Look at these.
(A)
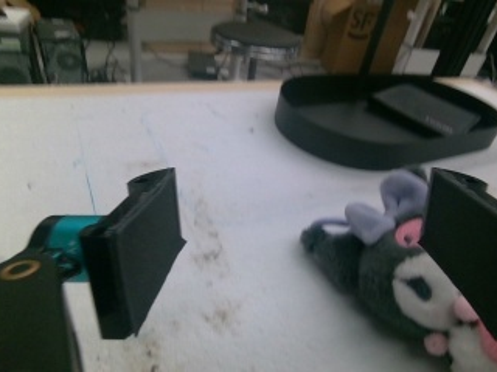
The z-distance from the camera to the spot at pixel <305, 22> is 2.6 m.
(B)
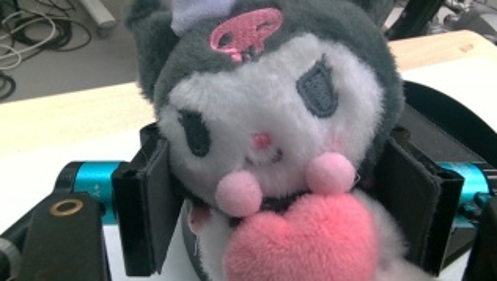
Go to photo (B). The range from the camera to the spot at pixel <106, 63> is 1.2 m.
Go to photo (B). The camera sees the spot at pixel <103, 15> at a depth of 1.3 m.
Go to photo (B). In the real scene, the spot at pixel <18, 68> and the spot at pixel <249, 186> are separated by 1.3 m, point to point.
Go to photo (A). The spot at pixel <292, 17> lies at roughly 2.5 m from the camera.
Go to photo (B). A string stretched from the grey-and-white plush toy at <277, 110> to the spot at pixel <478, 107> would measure 0.4 m.
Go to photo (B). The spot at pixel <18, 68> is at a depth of 1.1 m.
